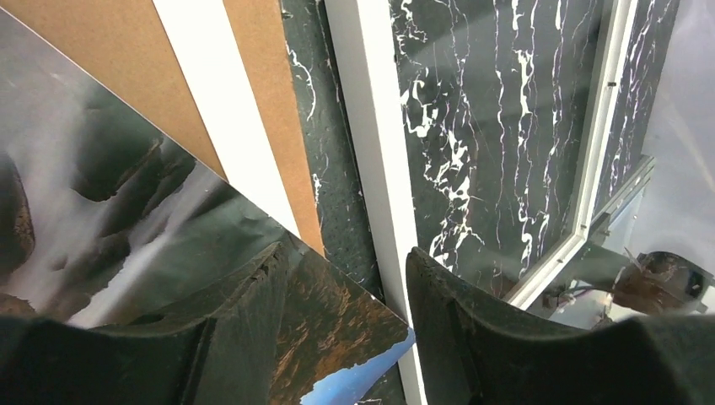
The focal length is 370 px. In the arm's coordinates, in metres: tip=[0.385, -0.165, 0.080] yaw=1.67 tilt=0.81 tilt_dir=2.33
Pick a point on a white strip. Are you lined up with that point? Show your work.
White strip: at (195, 20)
Spot straight below the gripper: (272, 203)
Gap right in the image: about -0.026 m
Gap up in the image: about 0.085 m
Image right, in the arm's axes = (cos(yaw), sin(yaw)) = (cos(1.67), sin(1.67)) = (-0.099, 0.995)
Image up, in the arm's axes = (-sin(yaw), cos(yaw)) = (-0.995, -0.099)
Move = gap right * image right + gap up * image up = -0.026 * (-0.099, 0.995) + 0.085 * (-0.995, -0.099) = (-0.082, -0.034) m
Goal = tip + move = (0.385, -0.165) + (-0.082, -0.034) = (0.303, -0.199) m
Distance to move = sqrt((-0.082)^2 + (-0.034)^2) = 0.089 m
Lined up (within 0.02 m)? 0.089 >= 0.02, so no
